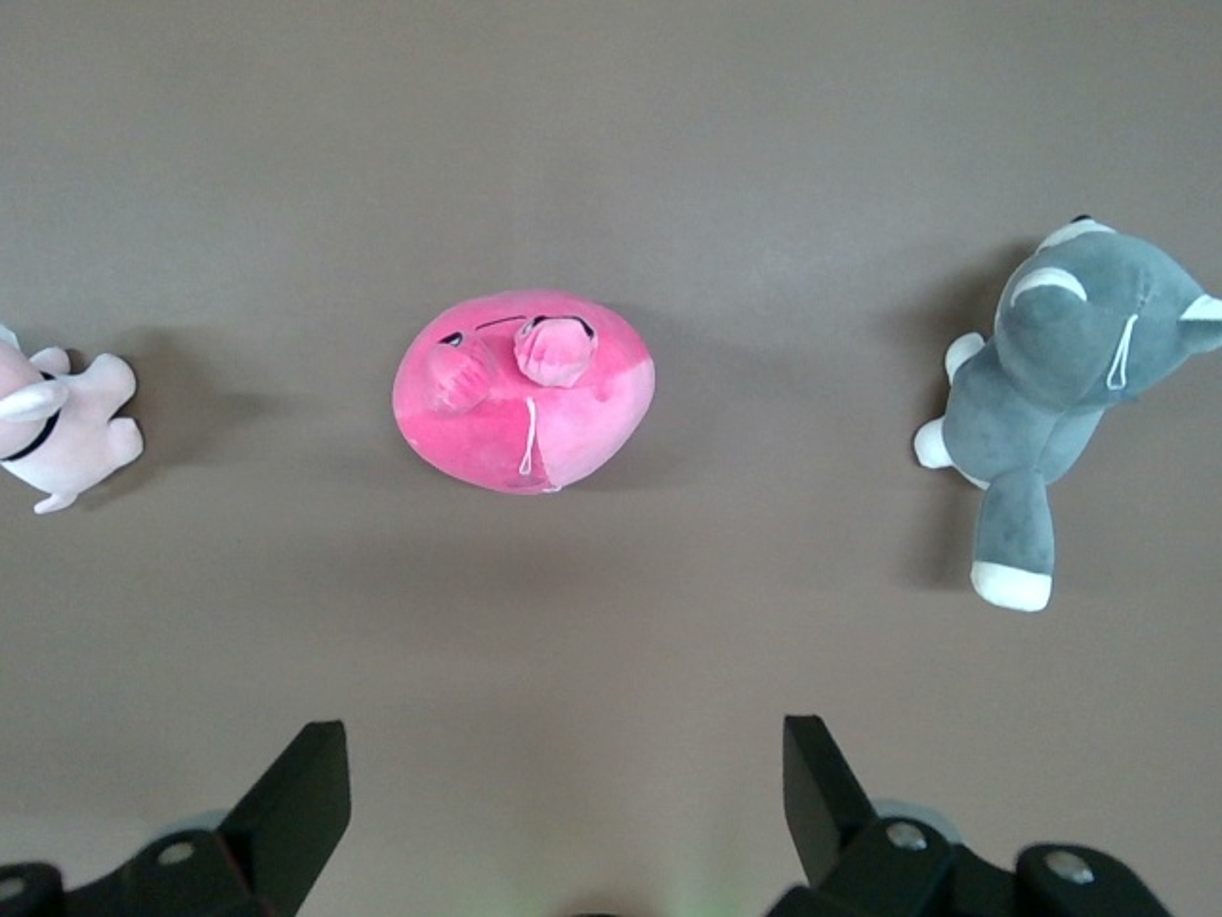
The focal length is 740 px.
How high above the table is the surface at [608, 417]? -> 4.5 inches
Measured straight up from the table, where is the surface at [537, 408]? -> 5.7 inches
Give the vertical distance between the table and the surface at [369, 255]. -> 0.0 inches
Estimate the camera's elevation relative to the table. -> 24.3 inches
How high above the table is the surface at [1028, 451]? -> 3.6 inches
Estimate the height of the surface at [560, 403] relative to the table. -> 5.6 inches
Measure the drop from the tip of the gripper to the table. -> 18.4 inches
